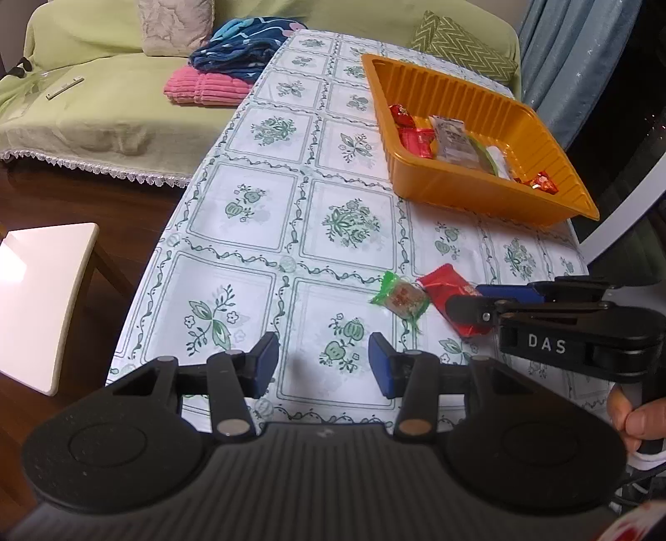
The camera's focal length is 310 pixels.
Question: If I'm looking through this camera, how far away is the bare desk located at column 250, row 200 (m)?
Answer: 0.246 m

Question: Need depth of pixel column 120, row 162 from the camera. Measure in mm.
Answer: 1022 mm

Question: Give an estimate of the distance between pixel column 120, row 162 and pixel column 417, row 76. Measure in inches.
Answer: 47.0 in

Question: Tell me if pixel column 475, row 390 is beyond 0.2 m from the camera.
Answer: no

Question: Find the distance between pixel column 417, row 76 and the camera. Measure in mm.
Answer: 323 mm

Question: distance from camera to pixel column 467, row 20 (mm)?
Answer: 854 mm

